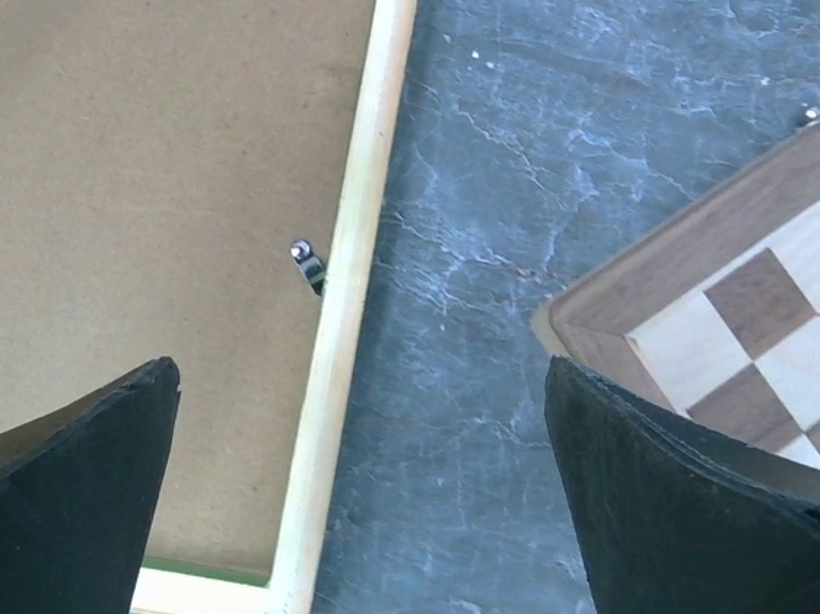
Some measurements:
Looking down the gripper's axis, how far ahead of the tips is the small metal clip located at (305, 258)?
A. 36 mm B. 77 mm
B. 77 mm
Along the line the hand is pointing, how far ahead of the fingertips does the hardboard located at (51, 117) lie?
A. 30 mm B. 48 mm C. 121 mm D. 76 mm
C. 121 mm
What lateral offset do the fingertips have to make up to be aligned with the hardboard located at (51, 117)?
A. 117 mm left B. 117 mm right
A. 117 mm left
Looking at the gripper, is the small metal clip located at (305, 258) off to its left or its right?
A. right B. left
B. left
